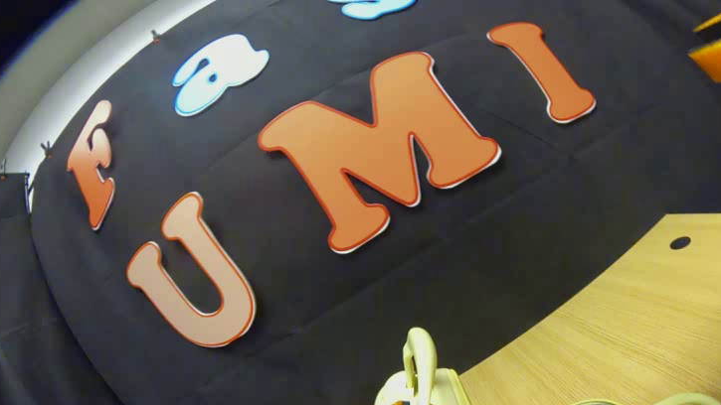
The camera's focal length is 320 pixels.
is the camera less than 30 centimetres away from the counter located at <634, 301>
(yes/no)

No

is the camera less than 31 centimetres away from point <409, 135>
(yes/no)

No

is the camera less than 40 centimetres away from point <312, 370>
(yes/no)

No

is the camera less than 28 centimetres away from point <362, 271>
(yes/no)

No

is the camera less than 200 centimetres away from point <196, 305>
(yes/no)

Yes

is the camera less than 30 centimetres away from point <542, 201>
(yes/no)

No

